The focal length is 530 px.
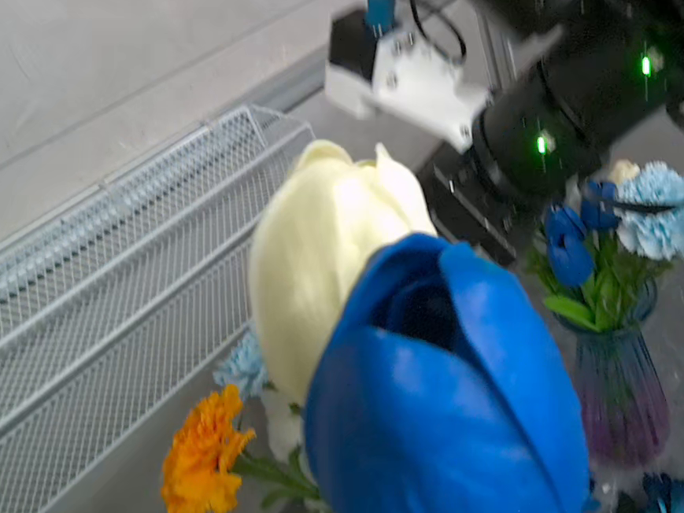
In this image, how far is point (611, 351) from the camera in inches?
18.45

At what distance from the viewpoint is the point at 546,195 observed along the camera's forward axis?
252 millimetres

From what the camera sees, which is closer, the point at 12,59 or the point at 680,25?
the point at 680,25

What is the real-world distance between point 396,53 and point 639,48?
4.95 inches

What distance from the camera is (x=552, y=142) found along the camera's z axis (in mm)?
227

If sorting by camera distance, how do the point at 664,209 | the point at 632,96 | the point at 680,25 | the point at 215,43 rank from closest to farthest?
the point at 680,25
the point at 632,96
the point at 664,209
the point at 215,43

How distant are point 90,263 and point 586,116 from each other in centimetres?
48.4

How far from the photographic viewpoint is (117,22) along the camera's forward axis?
535 millimetres

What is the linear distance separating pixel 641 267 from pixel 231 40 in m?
0.47

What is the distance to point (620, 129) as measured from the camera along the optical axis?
0.699ft

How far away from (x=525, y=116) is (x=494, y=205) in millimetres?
49

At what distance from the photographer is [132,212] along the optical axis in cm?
56.9

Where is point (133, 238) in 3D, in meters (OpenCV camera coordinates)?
(-0.194, -0.019, 0.581)

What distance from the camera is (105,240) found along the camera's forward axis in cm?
56.2

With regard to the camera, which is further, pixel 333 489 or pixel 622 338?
pixel 622 338

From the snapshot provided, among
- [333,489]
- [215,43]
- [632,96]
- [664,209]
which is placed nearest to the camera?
[333,489]

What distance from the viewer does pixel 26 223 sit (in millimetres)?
540

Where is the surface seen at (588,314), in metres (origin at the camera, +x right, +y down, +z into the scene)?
(0.232, 0.051, 0.464)

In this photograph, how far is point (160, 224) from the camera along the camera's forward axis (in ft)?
1.94

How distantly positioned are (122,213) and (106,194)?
0.02m

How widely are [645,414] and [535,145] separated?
16.18 inches

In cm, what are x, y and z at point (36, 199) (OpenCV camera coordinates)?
(-25.7, -5.0, 53.9)

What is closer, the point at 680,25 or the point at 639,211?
the point at 680,25
